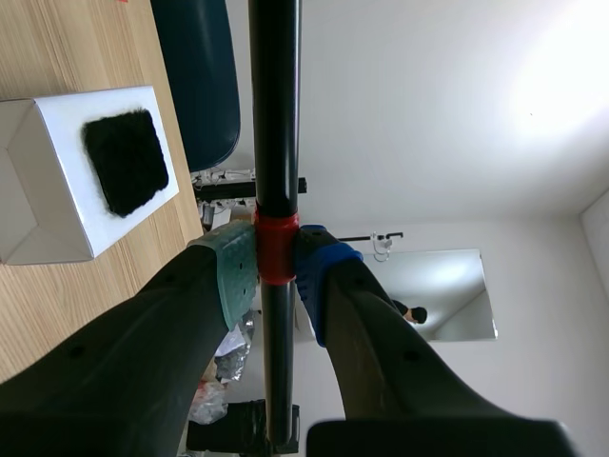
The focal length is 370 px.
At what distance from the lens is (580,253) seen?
2.465 metres

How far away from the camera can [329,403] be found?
2.373m

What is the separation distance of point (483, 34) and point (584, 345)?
2014 mm

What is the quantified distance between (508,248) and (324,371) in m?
1.510

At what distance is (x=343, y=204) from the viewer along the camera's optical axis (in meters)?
2.457

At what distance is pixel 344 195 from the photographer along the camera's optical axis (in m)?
2.354

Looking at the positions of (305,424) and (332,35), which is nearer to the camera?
(332,35)

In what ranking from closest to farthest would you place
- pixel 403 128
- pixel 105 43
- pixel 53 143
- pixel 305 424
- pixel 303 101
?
pixel 53 143 → pixel 105 43 → pixel 303 101 → pixel 403 128 → pixel 305 424

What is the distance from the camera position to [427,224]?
271.5cm

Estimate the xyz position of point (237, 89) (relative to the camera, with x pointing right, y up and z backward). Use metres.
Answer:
(-0.130, 0.243, -0.661)

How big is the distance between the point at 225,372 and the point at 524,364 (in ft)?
5.973

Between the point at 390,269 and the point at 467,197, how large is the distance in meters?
0.719

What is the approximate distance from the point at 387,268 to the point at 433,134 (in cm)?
112.8

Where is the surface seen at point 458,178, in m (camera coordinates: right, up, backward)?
(0.864, 0.280, -2.171)

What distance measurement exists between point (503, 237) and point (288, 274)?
2811 mm

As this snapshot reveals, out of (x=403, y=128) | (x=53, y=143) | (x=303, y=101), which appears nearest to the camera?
(x=53, y=143)

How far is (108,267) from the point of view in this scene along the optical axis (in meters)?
0.404

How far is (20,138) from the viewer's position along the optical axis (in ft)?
0.774

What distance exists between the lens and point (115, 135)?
0.296 m

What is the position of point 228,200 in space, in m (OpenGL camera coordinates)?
(-0.462, 0.147, -2.112)

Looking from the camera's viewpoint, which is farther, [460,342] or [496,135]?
[460,342]

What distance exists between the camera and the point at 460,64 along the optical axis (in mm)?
1452

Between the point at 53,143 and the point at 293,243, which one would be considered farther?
the point at 53,143
